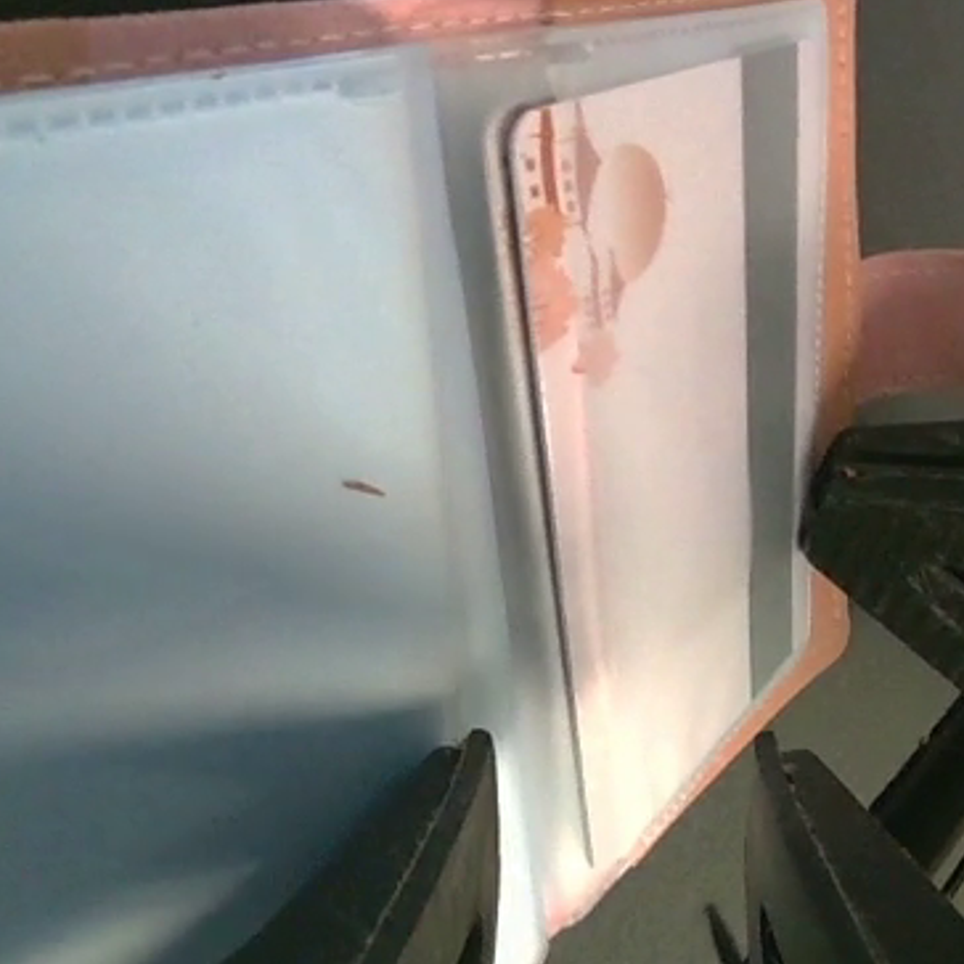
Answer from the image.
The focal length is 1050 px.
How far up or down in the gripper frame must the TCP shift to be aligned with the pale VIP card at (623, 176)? 5.1 centimetres up
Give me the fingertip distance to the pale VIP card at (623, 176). about 5.9 centimetres
